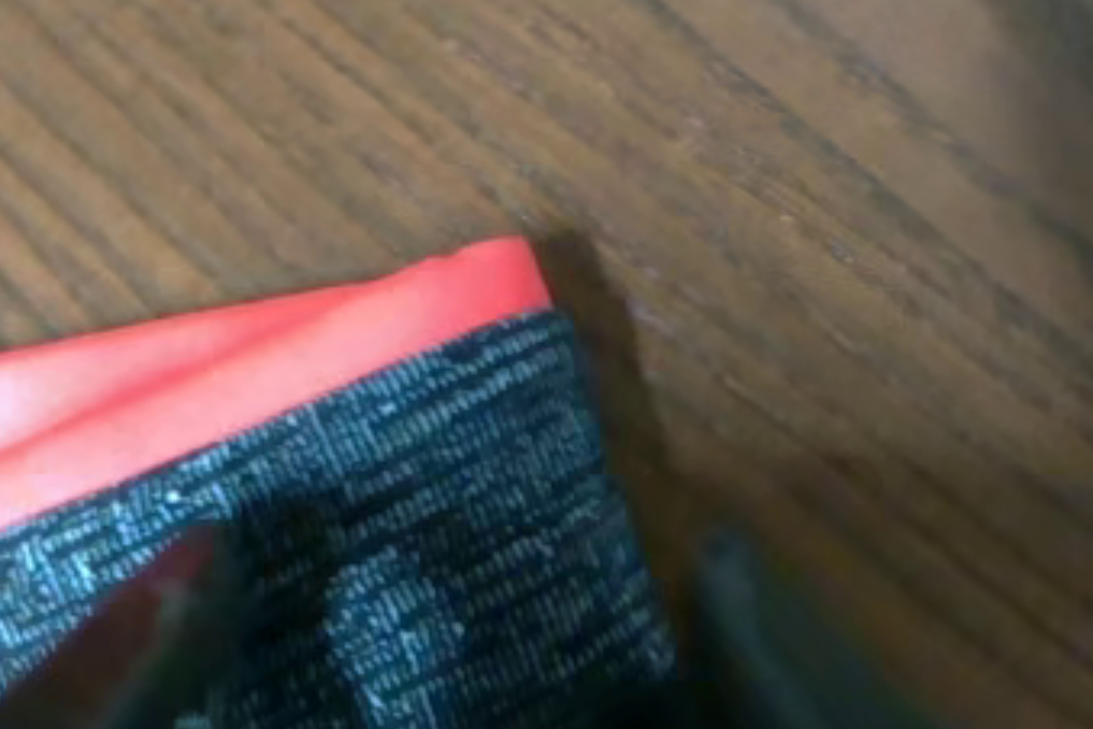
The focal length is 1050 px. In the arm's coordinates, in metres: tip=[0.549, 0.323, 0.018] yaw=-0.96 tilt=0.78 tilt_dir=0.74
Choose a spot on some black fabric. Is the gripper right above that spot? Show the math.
Black fabric: at (459, 643)
Going straight down, the gripper lands at: (466, 607)
Gap right in the image: about -0.001 m
Gap up in the image: about -0.003 m
Image right, in the arm's axes = (cos(yaw), sin(yaw)) = (cos(-0.96), sin(-0.96)) = (0.574, -0.819)
Image up, in the arm's axes = (-sin(yaw), cos(yaw)) = (0.819, 0.574)
Move = gap right * image right + gap up * image up = -0.001 * (0.574, -0.819) + (-0.003) * (0.819, 0.574) = (-0.003, -0.001) m
Goal = tip + move = (0.549, 0.323) + (-0.003, -0.001) = (0.546, 0.322) m
Length of the move = sqrt((-0.003)^2 + (-0.001)^2) = 0.003 m
Lined up (within 0.02 m)? 0.003 < 0.02, so yes
